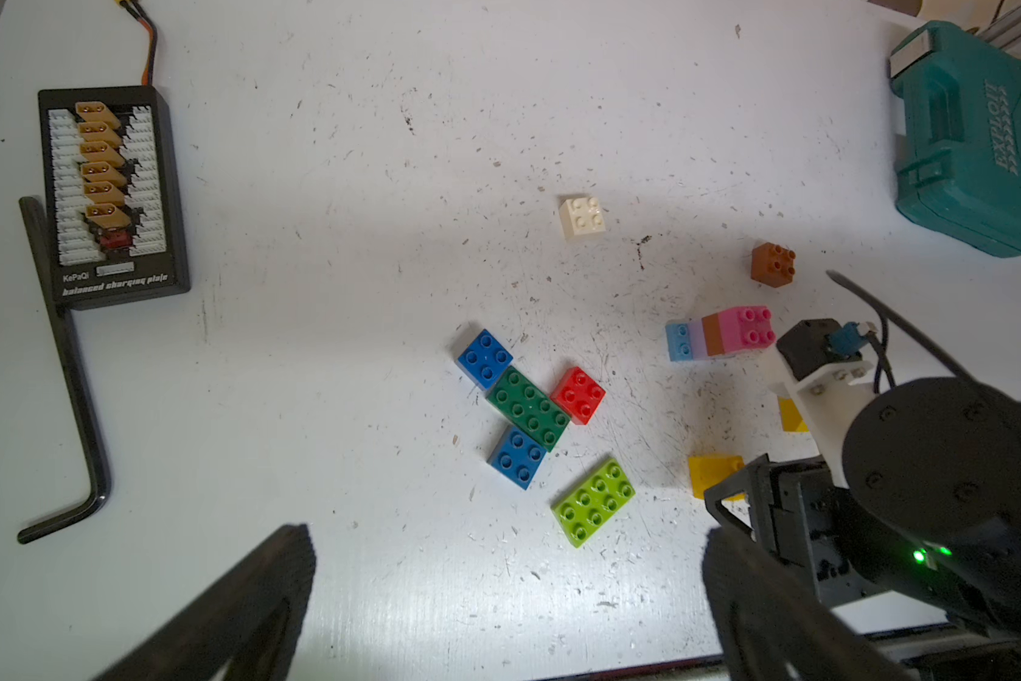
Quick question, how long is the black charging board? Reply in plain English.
About 14.7 centimeters, I think.

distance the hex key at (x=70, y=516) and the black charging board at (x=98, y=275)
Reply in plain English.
I'd say 13.8 centimeters.

